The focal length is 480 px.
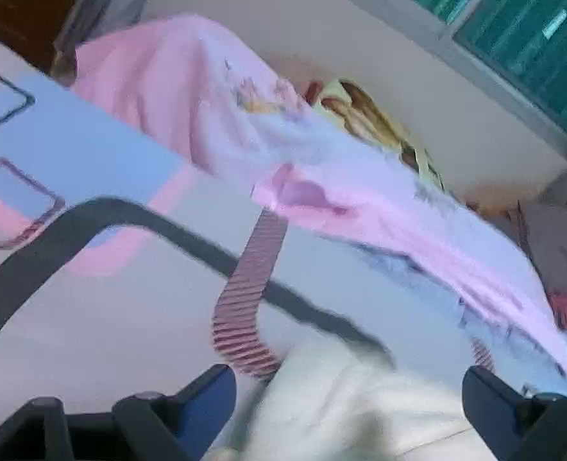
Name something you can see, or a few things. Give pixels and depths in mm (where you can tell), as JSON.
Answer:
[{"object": "pink-lilac sheet", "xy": [247, 121], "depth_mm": 676}, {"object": "patterned bedsheet", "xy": [42, 185], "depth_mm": 279}, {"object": "cream-white garment", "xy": [363, 422]}]

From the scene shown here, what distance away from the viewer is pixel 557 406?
3.42 inches

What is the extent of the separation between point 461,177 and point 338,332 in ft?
4.941

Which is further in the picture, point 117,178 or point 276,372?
point 117,178

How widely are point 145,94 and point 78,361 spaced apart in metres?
0.582

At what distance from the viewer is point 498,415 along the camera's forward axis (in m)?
0.108

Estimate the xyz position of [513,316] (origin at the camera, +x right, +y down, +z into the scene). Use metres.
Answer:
(0.292, 0.109, 0.560)

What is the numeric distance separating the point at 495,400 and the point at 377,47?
1547mm

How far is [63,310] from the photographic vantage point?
22.7 centimetres

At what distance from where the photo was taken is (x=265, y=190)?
0.459m

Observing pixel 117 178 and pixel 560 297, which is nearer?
pixel 117 178

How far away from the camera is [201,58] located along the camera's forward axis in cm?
78.5

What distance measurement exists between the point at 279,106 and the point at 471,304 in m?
0.442

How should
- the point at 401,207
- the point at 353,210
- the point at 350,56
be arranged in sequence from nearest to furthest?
the point at 353,210 → the point at 401,207 → the point at 350,56

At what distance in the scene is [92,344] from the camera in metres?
0.223

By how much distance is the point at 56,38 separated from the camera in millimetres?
1391

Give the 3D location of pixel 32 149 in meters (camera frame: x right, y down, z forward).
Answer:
(-0.174, -0.057, 0.296)

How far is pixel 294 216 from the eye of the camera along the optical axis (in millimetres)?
465
